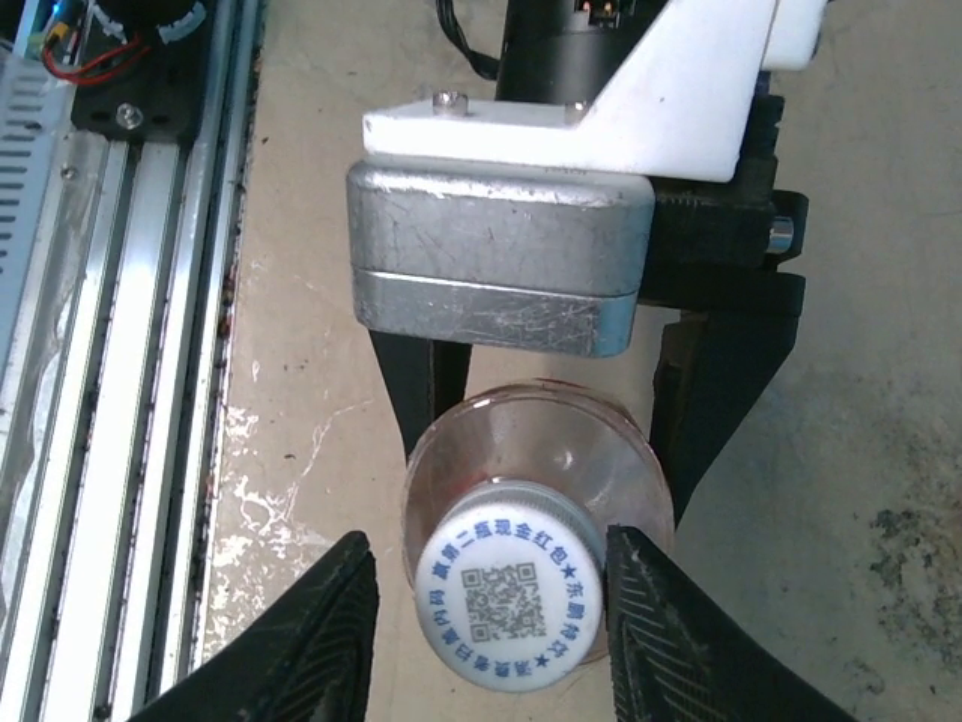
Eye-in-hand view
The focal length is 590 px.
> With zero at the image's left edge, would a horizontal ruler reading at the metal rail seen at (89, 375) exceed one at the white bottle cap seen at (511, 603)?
no
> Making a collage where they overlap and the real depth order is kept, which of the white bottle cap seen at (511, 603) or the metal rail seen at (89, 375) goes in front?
the white bottle cap
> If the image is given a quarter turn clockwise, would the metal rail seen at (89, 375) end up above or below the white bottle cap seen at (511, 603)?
above
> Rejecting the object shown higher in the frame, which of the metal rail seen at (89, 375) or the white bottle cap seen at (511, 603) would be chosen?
the white bottle cap
